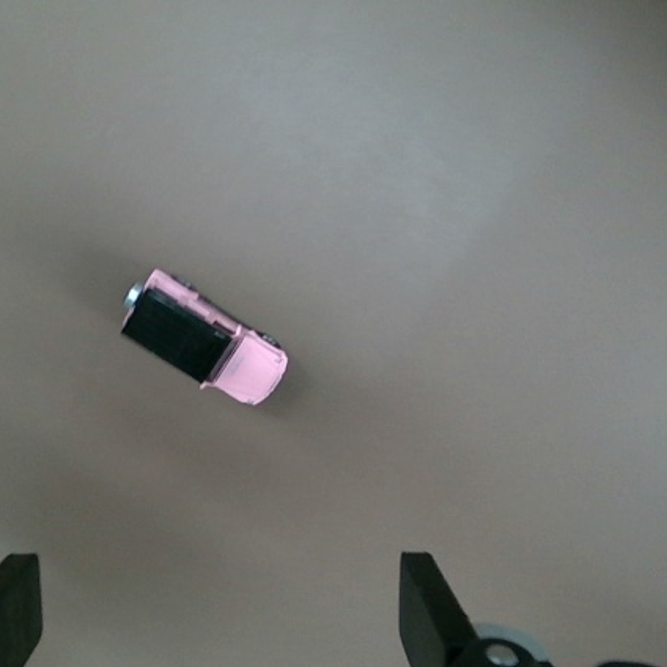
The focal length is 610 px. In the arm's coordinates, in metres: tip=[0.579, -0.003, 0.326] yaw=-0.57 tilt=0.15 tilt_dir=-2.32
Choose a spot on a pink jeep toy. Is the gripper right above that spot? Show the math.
Pink jeep toy: at (235, 359)
Going straight down, the gripper lands at: (257, 314)
Error right in the picture ~ -0.016 m
Error up in the picture ~ -0.025 m
Picture right, in the arm's axes = (cos(yaw), sin(yaw)) = (cos(-0.57), sin(-0.57)) = (0.842, -0.540)
Picture up, in the arm's axes = (-sin(yaw), cos(yaw)) = (0.540, 0.842)
Move = error right * picture right + error up * picture up = -0.016 * (0.842, -0.540) + (-0.025) * (0.540, 0.842) = (-0.027, -0.012) m
New position = tip + move = (0.579, -0.003) + (-0.027, -0.012) = (0.552, -0.015) m
Distance to move = sqrt((-0.027)**2 + (-0.012)**2) = 0.030 m
Lined up (within 0.02 m)? 0.030 >= 0.02, so no
